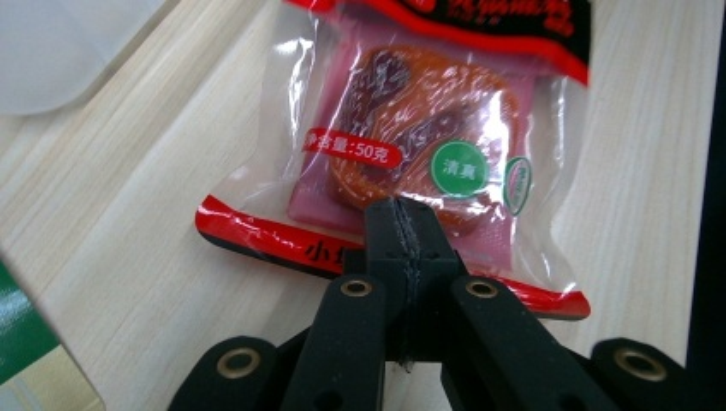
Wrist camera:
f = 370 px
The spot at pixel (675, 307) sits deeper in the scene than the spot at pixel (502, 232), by 0.030 m.
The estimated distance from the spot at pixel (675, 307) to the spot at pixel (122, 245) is 0.182 m.
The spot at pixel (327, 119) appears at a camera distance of 0.110 m.
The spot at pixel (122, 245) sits 0.116 m from the camera.
